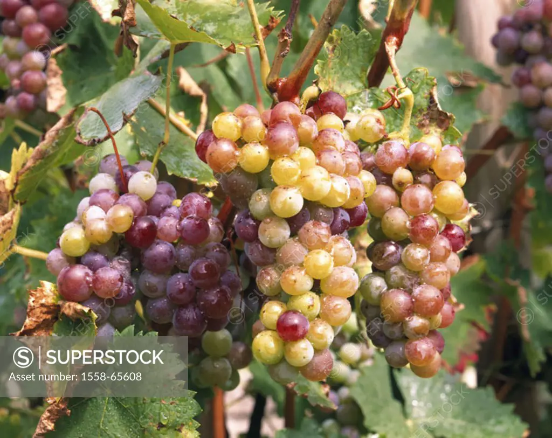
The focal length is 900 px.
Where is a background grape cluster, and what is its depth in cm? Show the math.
Pixel: (152, 264)
Opposite edges: (89, 183), (245, 365)
Size in the image = √((245 − 89)² + (365 − 183)²) = 240 px
Actual size ≈ 11.9 cm
Depth = focal length × actual size ÷ size in the image = 900 × 11.9 ÷ 240 = 44.6 cm
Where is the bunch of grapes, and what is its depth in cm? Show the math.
Pixel: (295, 217)
Opposite edges: (291, 103), (306, 376)
Size in the image = √((306 − 291)² + (376 − 103)²) = 273 px
Actual size ≈ 12.4 cm
Depth = focal length × actual size ÷ size in the image = 900 × 12.4 ÷ 273 = 40.9 cm
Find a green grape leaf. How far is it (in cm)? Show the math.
Pixel: (128, 418)
Opposite edges: (55, 422), (200, 411)
Size in the image = √((200 − 55)² + (422 − 411)²) = 145 px
Actual size ≈ 7.1 cm
Depth = focal length × actual size ÷ size in the image = 900 × 7.1 ÷ 145 = 44.1 cm
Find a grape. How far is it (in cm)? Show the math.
Pixel: (75, 283)
Opposite edges: (74, 300), (75, 264)
Size in the image = √((75 − 74)² + (300 − 264)²) = 36 px
Actual size ≈ 1.7 cm
Depth = focal length × actual size ÷ size in the image = 900 × 1.7 ÷ 36 = 42.5 cm
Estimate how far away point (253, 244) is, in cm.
41.3
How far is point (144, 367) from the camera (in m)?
0.45
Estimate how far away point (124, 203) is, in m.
0.44
